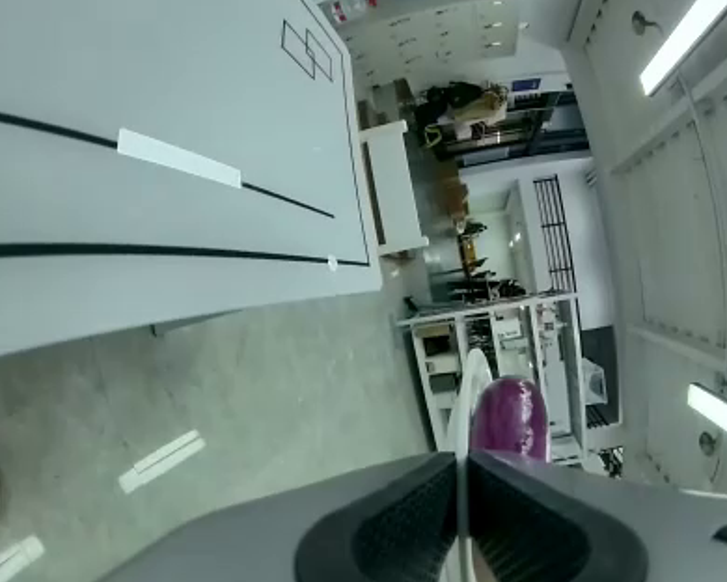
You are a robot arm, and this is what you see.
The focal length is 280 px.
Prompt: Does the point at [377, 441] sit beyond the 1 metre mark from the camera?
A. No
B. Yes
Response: B.

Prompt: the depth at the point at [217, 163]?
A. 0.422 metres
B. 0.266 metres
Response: B.

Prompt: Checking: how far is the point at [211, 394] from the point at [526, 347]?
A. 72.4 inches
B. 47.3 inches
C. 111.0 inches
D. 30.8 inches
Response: C.

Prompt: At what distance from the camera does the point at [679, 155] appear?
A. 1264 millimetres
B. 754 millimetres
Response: A.

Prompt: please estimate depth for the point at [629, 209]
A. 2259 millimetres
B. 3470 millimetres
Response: A.

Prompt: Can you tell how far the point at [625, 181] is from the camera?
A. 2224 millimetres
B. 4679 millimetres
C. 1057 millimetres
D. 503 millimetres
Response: A.

